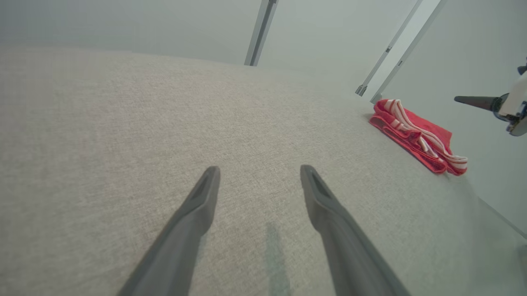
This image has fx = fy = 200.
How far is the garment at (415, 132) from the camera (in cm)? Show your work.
Physical size ≈ 17.7 cm
Edges: (377, 102), (465, 171)
Size in pixels = sqrt((465 - 377)^2 + (171 - 102)^2) = 112 px
Depth = focal length * physical size / size in pixels = 200 * 17.7 / 112 = 31.6 cm
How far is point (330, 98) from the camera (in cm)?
39.4
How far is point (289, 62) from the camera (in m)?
0.849
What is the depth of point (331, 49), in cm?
91.1
